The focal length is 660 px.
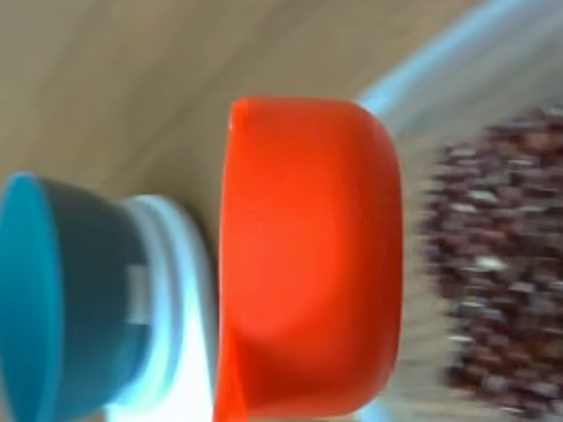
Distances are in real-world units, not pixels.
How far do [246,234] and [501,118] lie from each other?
0.478 ft

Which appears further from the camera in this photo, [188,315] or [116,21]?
[116,21]

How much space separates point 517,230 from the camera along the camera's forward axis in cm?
20.3

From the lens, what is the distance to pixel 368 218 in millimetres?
90

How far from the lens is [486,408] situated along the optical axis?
19.9cm

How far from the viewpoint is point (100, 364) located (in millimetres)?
366

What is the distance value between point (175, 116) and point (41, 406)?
0.720 feet

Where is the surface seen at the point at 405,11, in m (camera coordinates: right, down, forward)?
(0.052, -0.085, 0.294)

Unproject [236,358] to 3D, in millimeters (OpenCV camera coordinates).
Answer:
(-6, 19, 86)

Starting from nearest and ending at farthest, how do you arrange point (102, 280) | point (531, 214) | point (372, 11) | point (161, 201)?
point (531, 214) → point (372, 11) → point (102, 280) → point (161, 201)

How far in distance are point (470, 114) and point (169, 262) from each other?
0.762 ft

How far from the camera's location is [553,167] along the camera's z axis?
0.20m

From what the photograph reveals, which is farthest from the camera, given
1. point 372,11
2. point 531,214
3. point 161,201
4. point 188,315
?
point 161,201

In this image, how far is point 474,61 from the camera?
0.18 metres

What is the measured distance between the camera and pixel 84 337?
351 millimetres

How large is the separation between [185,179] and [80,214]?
0.09 m

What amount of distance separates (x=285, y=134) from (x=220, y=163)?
0.32 metres

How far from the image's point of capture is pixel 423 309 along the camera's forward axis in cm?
22.3

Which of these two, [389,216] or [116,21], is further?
[116,21]

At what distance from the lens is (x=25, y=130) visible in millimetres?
789

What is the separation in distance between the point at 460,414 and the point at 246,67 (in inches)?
9.92

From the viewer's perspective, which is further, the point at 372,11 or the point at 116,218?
the point at 116,218

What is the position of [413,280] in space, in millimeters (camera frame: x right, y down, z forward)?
(45, 24, 227)
